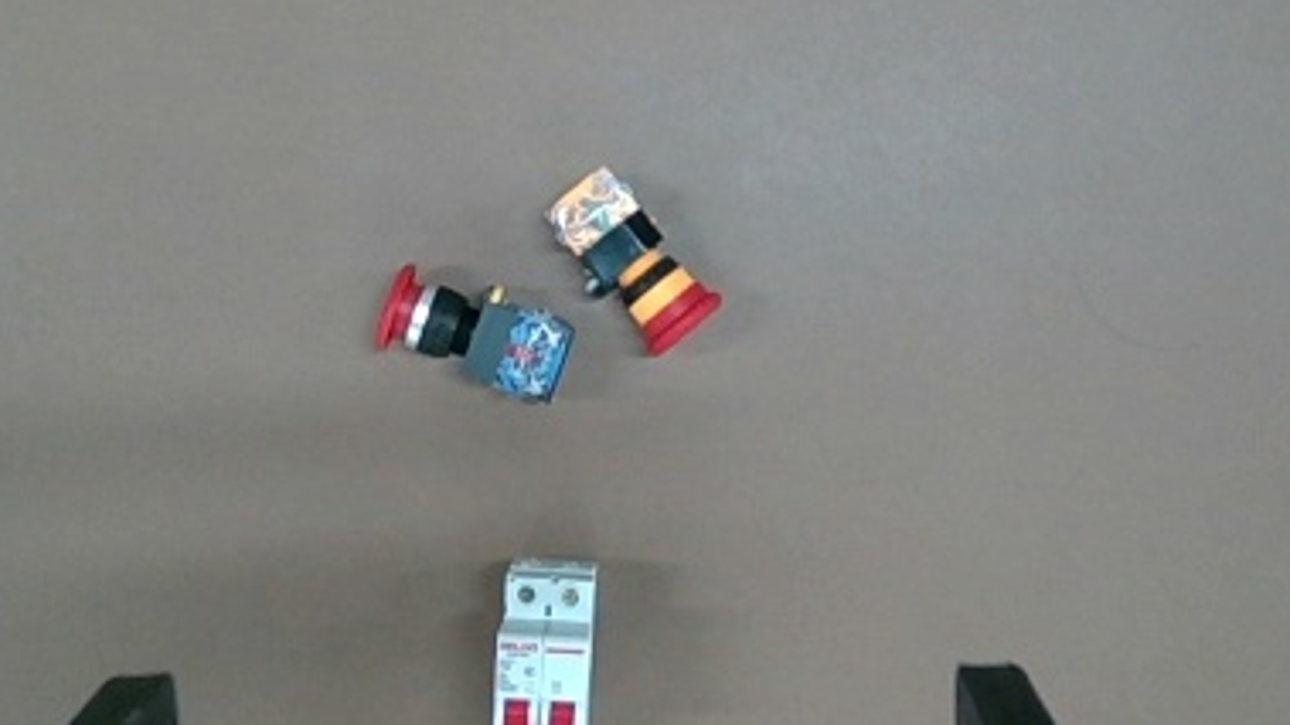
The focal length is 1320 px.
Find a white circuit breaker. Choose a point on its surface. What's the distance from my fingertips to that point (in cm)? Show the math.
Where the fingertips would meet: pixel (567, 692), depth ≈ 16.4 cm
White circuit breaker: pixel (546, 641), depth ≈ 50.4 cm
Ahead = object depth − fingertip depth = 50.4 − 16.4 = 34.0 cm
Right of the fingertips ≈ -3.0 cm
Down from the fingertips ≈ 10.5 cm
Total distance = √(ahead² + right² + down²) = √(34.0² + (-3.0)² + 10.5²) = 35.7 cm
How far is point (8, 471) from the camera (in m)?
0.566
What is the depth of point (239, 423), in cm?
56.6
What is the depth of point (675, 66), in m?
0.571
